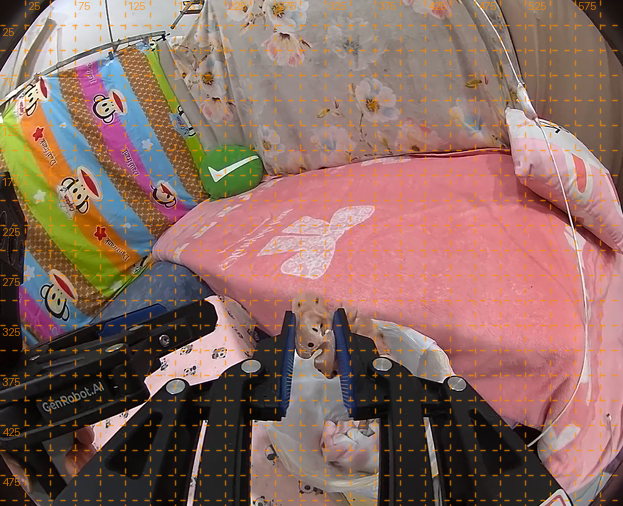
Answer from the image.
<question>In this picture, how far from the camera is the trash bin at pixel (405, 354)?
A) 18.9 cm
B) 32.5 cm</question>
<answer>B)</answer>
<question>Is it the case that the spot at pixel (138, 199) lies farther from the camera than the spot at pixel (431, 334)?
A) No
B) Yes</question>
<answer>B)</answer>
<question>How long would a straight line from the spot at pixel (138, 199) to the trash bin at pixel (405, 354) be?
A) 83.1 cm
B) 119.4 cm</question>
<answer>B)</answer>
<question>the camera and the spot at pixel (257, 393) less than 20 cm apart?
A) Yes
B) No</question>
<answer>A)</answer>
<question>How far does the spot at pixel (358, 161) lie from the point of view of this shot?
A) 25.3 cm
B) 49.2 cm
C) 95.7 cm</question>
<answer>C)</answer>
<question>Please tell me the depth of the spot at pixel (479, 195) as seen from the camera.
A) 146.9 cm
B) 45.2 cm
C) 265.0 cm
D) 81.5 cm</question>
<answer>B)</answer>
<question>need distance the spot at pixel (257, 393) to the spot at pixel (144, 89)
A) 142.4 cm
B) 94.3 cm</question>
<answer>A)</answer>
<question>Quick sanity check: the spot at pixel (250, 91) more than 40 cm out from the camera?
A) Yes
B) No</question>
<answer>A)</answer>
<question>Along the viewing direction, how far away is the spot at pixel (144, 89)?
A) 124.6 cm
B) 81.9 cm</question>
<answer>B)</answer>
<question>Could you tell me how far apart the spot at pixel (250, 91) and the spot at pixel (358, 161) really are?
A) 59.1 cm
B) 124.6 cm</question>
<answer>A)</answer>
